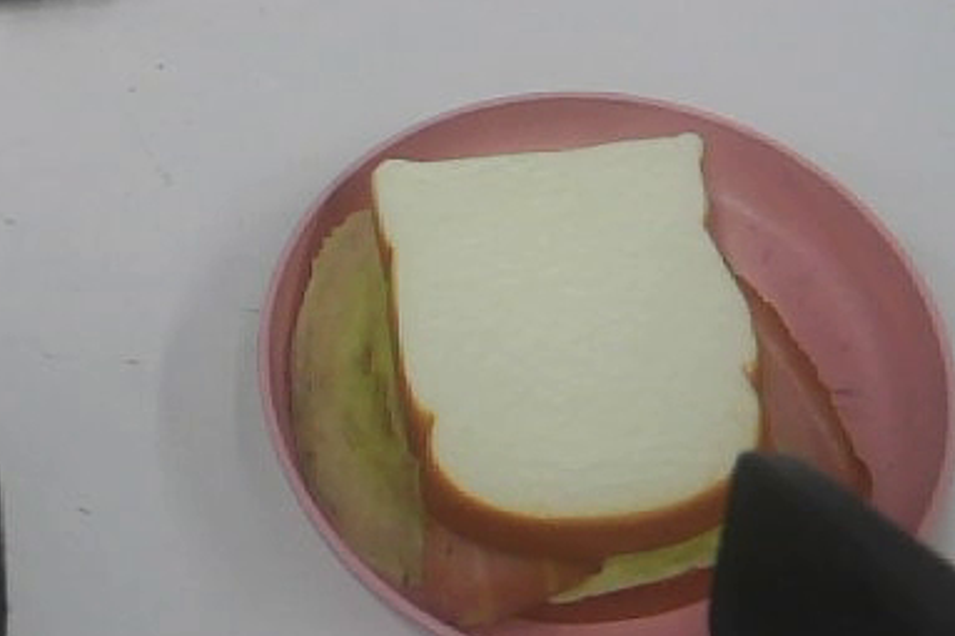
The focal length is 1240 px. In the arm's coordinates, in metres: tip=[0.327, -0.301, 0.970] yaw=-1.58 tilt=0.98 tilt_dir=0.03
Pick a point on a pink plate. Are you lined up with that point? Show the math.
Pink plate: at (859, 300)
Spot straight below the gripper: below the image
Error right in the image ≈ 0.157 m
Error up in the image ≈ 0.171 m
Image right, in the arm's axes = (cos(yaw), sin(yaw)) = (cos(-1.58), sin(-1.58)) = (-0.009, -1.000)
Image up, in the arm's axes = (-sin(yaw), cos(yaw)) = (1.000, -0.009)
Move = error right · image right + error up · image up = 0.157 · (-0.009, -1.000) + 0.171 · (1.000, -0.009) = (0.170, -0.159) m
New position = tip + move = (0.327, -0.301) + (0.170, -0.159) = (0.497, -0.460) m
Distance to move = √(0.170² + (-0.159)²) = 0.233 m
Lined up (within 0.02 m)? 0.233 ≥ 0.02, so no
